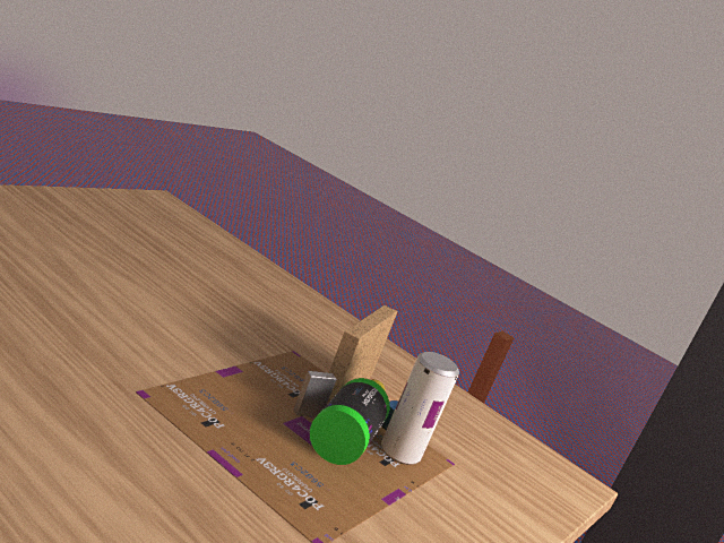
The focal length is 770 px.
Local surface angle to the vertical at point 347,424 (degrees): 0°
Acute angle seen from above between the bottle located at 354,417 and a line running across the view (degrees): 72°
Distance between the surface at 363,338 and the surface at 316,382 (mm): 85 millimeters
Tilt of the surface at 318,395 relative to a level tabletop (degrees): 90°
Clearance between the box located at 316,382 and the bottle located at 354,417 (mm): 7 millimeters
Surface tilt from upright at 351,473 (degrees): 90°
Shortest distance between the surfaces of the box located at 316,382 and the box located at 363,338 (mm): 15 millimeters
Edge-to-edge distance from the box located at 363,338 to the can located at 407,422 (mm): 77 millimeters
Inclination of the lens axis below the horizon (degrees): 18°
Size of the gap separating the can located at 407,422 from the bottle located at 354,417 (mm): 7 millimeters
